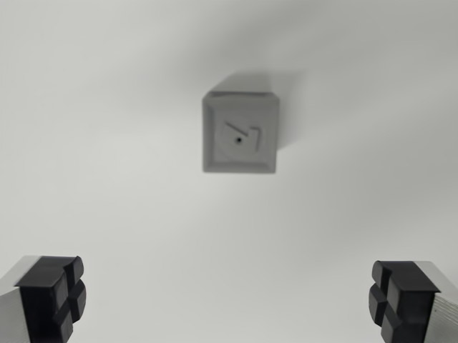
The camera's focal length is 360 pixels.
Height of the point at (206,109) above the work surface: 5.0 cm.
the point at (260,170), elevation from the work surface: 4.9 cm.
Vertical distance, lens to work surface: 30.6 cm.
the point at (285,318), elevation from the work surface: 0.0 cm.
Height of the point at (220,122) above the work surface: 4.8 cm.
